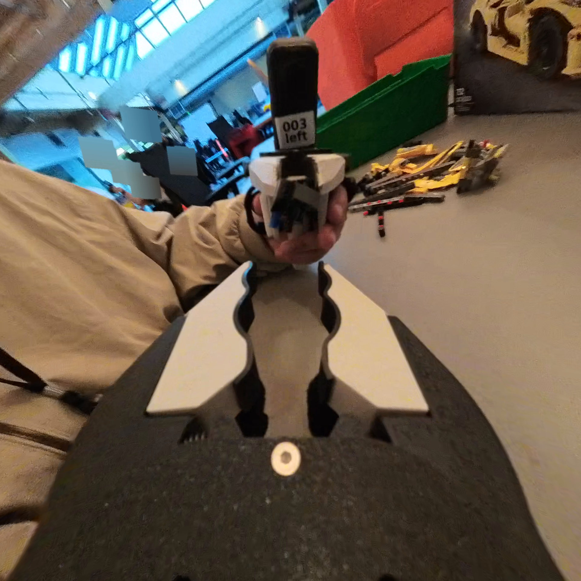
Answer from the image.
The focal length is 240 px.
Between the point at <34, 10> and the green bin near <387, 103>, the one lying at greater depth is the point at <34, 10>.
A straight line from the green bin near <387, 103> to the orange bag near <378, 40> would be 253 mm long.
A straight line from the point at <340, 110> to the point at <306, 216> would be 606 mm long.
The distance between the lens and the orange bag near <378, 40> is 570 mm.
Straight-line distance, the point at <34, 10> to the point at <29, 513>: 5798 mm.
